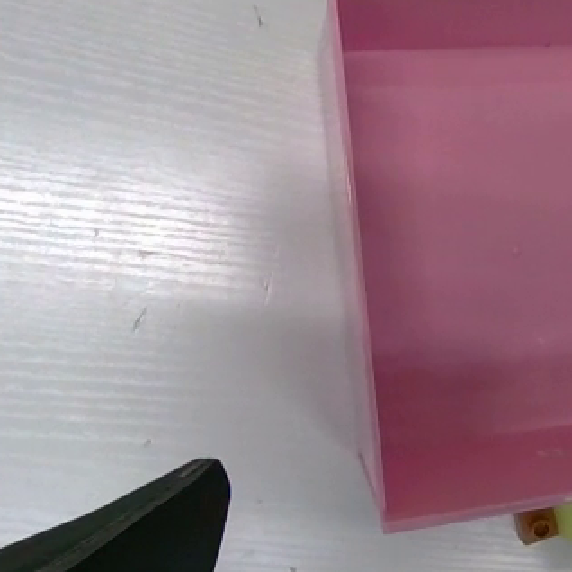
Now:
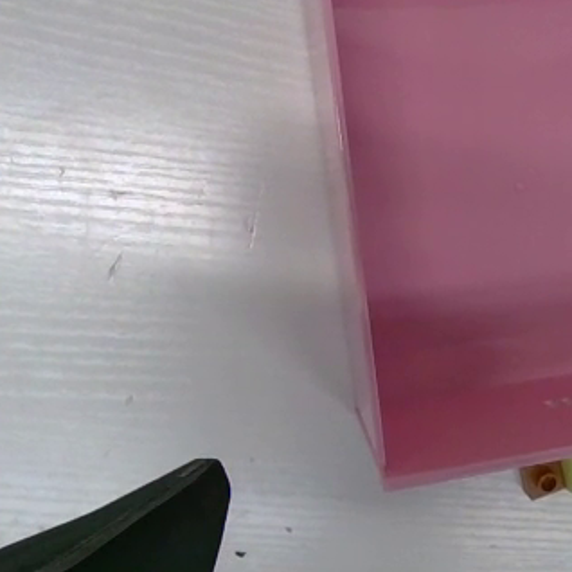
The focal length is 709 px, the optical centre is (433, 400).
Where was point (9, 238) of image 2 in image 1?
[45, 292]
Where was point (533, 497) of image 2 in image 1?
[527, 542]
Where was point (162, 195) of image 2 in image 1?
[186, 255]
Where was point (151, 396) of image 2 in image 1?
[168, 440]
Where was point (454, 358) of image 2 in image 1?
[453, 409]
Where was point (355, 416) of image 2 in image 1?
[358, 462]
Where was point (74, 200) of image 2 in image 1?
[105, 259]
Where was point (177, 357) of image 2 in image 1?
[193, 403]
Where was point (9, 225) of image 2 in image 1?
[46, 281]
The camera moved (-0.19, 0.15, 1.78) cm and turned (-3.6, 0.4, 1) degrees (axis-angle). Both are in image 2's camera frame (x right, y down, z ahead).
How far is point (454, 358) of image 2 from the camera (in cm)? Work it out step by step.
Match in image 1: (453, 409)
Lens distortion: small
Without the rotation = (453, 409) rotated by (3.6, -0.4, -1) degrees = (448, 364)
Parallax in x = 448 - 454 = -6 px, too small to triangulate
Depth by eye ≈ 28.5 cm
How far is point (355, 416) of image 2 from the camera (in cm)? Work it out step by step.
Match in image 1: (358, 462)
Lens distortion: small
Without the rotation = (358, 462) rotated by (3.6, -0.4, -1) degrees = (354, 419)
Parallax in y = 419 - 416 = 3 px, too small to triangulate
Depth by eye ≈ 28.5 cm
